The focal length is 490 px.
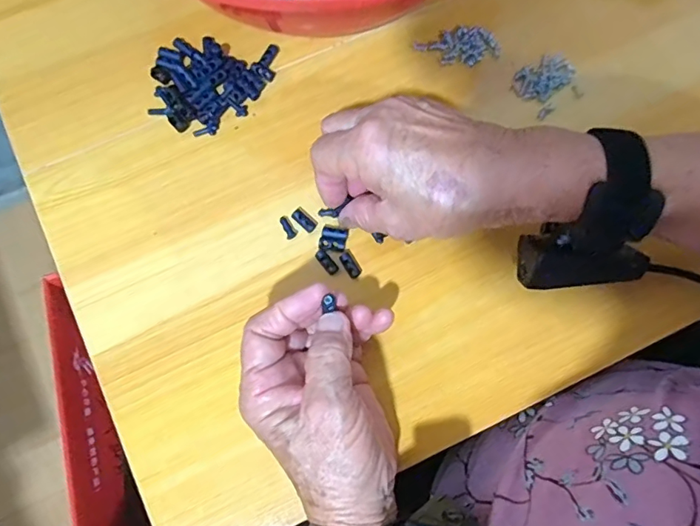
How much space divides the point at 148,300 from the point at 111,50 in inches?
7.81

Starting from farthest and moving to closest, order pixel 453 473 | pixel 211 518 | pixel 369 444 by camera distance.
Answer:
pixel 453 473 → pixel 211 518 → pixel 369 444

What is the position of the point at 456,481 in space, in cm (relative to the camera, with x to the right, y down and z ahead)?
(7.5, 15.3, 34.1)

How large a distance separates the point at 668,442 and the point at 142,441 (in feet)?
1.01

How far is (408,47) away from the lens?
1.240 feet

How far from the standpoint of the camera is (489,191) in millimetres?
256

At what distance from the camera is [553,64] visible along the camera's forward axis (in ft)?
1.22

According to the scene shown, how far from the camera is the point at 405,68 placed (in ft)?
1.23

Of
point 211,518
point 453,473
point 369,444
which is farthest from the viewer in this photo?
point 453,473

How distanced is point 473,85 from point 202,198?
221mm

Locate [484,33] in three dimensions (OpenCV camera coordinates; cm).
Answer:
(10.4, -17.7, 37.7)

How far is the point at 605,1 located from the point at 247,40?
29.6 cm

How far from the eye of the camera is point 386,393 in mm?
332

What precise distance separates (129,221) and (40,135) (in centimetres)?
9.8

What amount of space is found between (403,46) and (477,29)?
0.06 metres

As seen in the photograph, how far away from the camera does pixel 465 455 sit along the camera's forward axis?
1.181 feet

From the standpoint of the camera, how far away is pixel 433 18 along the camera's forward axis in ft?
1.25

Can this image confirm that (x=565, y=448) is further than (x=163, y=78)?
No

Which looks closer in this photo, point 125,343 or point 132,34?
point 125,343

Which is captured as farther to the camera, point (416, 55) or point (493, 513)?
point (416, 55)

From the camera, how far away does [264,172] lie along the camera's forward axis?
35.9cm

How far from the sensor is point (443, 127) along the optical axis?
0.27 m

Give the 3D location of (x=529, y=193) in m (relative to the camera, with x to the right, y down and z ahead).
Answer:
(0.093, -0.036, 0.253)
